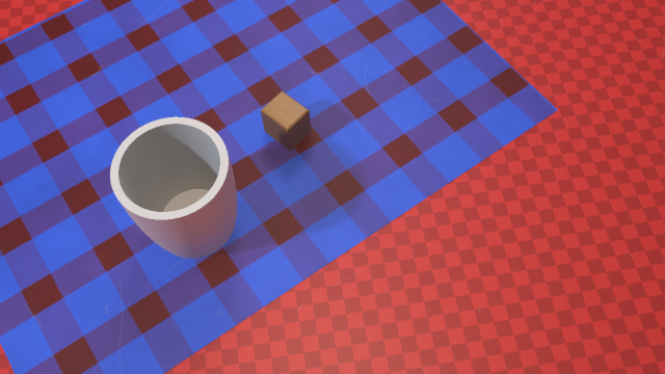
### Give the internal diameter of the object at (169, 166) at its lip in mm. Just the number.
51

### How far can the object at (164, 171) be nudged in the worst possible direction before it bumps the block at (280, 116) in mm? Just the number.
43

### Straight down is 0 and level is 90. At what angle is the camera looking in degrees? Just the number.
28

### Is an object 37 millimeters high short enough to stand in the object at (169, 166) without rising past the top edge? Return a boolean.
True

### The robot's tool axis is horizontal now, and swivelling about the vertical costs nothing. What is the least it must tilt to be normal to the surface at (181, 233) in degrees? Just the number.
2

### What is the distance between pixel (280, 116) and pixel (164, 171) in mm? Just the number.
74

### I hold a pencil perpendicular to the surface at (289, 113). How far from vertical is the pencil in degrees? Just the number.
0

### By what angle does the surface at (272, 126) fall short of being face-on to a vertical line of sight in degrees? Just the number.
89

